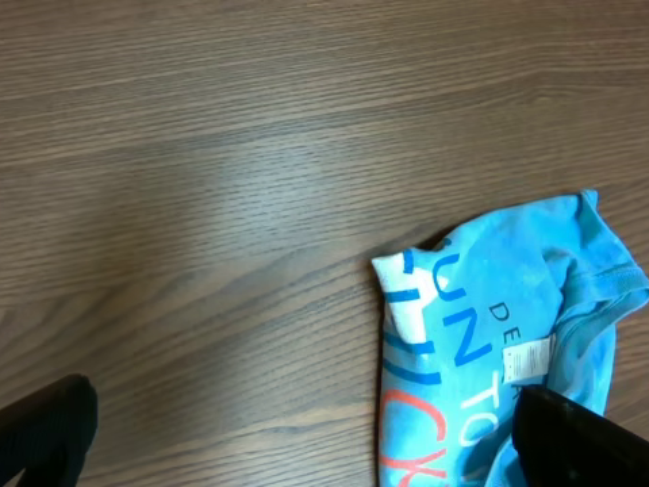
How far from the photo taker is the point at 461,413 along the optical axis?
313mm

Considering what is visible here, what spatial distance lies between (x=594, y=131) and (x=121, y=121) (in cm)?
37.5

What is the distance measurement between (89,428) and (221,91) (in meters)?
0.258

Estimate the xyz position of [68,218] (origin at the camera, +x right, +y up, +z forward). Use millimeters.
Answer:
(-170, 17, 284)

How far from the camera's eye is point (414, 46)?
0.336 metres

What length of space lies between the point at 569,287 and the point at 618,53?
0.209 m

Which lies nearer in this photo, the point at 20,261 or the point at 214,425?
the point at 20,261

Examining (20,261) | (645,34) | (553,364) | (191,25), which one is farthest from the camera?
(645,34)

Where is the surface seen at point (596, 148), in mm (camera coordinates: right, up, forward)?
(231, 81, 378)

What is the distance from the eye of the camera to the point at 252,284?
313 mm

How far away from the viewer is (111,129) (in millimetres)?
288

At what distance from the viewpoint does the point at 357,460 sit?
1.106ft

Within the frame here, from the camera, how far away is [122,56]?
0.946 feet

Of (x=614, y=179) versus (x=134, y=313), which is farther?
(x=614, y=179)

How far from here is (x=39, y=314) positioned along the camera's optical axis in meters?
0.281

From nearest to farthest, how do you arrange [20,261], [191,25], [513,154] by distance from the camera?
[20,261]
[191,25]
[513,154]

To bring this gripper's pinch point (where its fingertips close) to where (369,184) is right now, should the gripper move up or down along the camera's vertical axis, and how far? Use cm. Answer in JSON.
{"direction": "up", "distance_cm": 7.8}

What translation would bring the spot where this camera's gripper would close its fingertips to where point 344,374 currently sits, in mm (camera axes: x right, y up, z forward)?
(19, -64, 237)

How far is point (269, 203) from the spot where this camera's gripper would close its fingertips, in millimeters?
231

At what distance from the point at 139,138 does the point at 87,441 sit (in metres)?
0.242

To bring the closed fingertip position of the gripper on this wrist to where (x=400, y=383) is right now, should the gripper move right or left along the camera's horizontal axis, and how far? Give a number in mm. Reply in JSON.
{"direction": "right", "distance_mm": 57}

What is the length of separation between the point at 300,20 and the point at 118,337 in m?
0.257

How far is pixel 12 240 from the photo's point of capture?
0.906ft

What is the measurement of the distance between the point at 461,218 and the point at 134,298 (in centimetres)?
25.1

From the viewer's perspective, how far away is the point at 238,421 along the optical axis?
0.314 m

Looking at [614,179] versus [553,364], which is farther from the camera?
[614,179]

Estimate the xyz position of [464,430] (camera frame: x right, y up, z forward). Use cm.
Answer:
(10.0, -13.5, 31.8)
